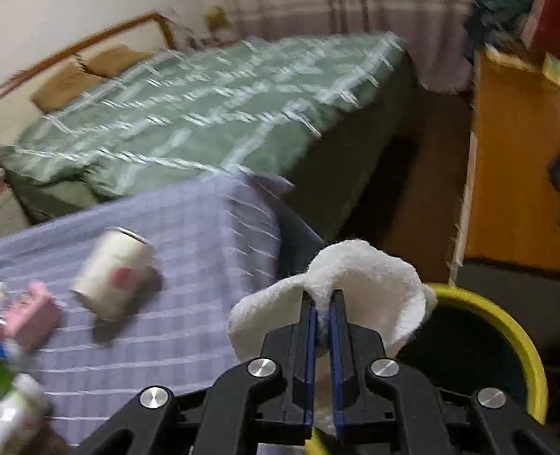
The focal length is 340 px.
the counter at (x=212, y=232) depth from viewpoint (centimetres): 38.0
the white tissue at (x=368, y=282) distance from lens (centimetres): 12.9
spatial distance the yellow-rimmed bin at (x=518, y=332) to the counter at (x=212, y=232) (centimetres): 34.3
range delta the spot at pixel (x=33, y=297) minus the yellow-rimmed bin at (x=518, y=332) (centimetres): 5.9
